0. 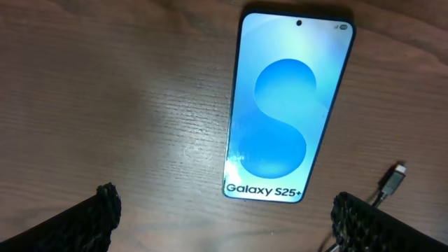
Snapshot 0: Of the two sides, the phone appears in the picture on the right.
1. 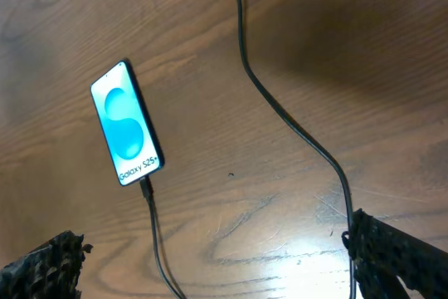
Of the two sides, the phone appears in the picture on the left.
